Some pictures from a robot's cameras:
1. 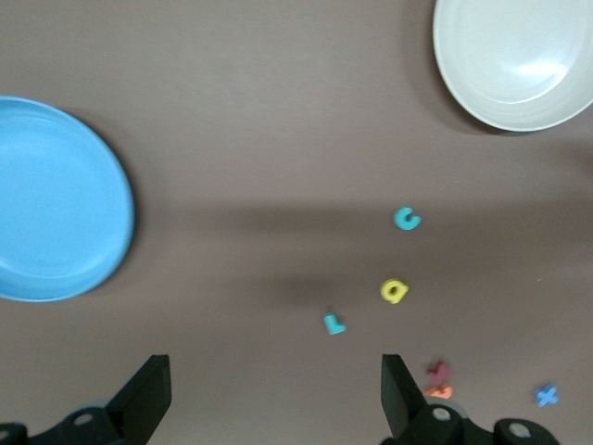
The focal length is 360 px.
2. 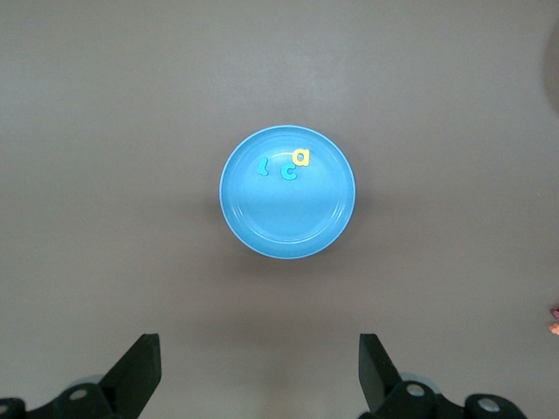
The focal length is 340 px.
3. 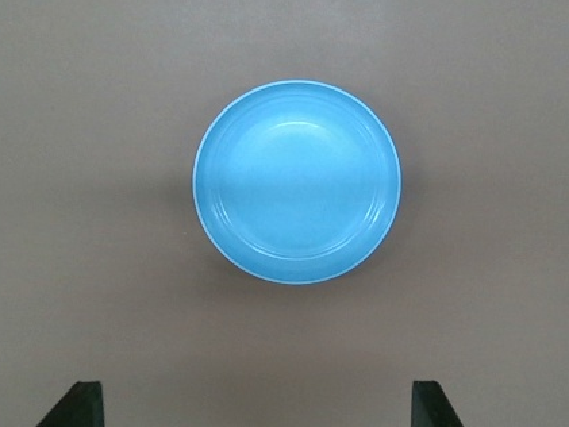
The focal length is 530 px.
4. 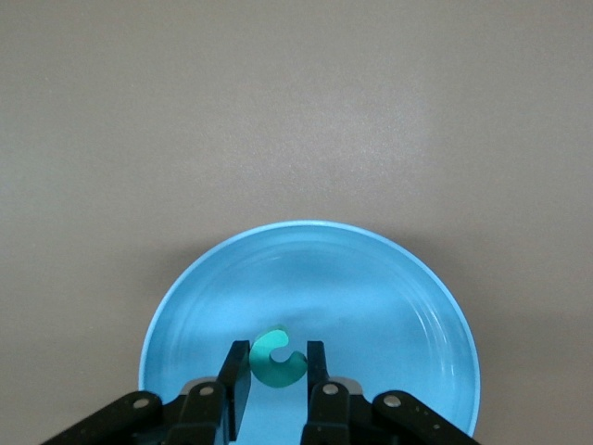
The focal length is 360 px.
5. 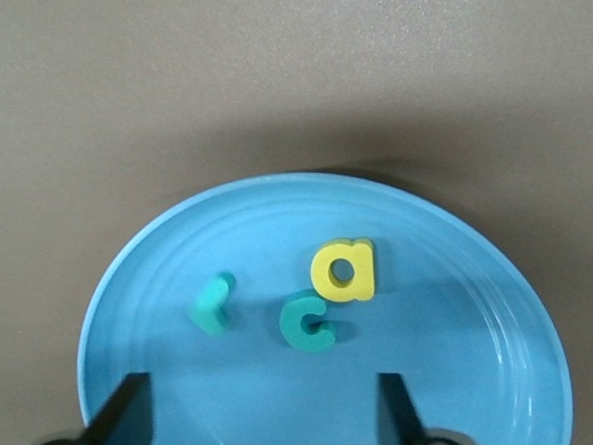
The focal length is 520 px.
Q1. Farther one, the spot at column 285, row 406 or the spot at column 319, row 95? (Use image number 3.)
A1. spot at column 285, row 406

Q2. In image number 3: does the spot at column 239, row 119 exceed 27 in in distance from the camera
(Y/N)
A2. N

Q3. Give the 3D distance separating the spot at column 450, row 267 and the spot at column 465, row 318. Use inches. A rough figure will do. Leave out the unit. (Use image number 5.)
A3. 1

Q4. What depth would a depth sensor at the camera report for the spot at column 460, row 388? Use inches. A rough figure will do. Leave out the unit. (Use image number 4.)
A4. 8

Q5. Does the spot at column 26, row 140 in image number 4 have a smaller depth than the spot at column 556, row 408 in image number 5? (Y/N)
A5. N

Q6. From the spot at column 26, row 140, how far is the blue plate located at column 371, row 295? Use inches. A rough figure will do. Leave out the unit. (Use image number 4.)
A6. 9

